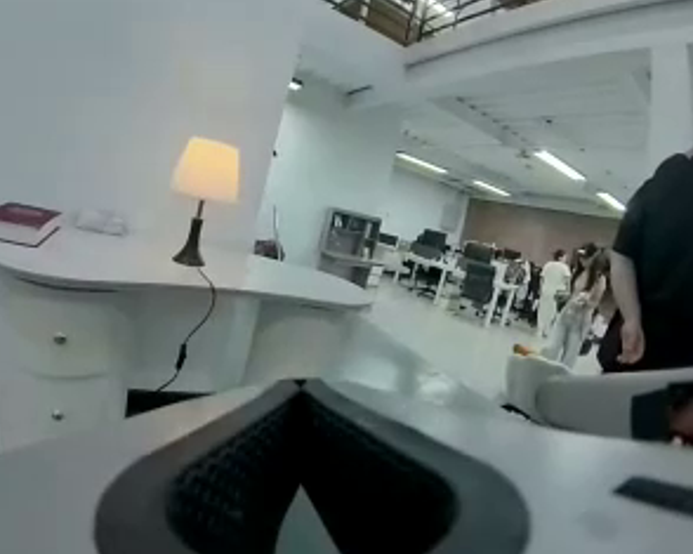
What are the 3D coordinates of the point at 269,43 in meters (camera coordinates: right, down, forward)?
(-0.287, -0.932, 1.209)

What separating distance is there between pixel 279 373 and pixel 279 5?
1.42 metres

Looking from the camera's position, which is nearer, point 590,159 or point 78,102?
point 78,102

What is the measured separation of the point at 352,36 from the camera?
2.91m

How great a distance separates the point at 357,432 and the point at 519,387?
3.39m

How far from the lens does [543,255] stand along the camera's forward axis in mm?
5991

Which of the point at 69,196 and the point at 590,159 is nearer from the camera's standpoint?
the point at 69,196

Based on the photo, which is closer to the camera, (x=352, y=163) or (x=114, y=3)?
(x=114, y=3)

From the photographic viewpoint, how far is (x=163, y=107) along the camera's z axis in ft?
3.54

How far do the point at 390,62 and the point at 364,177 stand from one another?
5.932 ft

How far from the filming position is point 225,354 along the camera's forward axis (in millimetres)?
1513

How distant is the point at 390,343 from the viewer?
3635 millimetres

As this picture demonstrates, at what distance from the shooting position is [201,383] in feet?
4.90

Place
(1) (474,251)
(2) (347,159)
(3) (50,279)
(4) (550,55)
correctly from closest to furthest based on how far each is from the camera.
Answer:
(3) (50,279) → (4) (550,55) → (2) (347,159) → (1) (474,251)

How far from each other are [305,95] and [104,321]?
406.2 centimetres

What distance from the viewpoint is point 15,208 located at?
2.378ft

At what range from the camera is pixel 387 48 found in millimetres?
3138

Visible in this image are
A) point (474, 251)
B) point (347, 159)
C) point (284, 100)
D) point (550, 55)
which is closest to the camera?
point (284, 100)

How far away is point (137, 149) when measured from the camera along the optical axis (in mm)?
1079

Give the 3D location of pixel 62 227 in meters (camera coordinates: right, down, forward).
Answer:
(-0.899, -0.127, 0.914)

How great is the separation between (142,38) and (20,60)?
1.486 feet

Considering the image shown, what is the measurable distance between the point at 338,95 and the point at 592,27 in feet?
10.29

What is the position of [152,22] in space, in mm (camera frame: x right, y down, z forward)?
(-684, -906, 950)
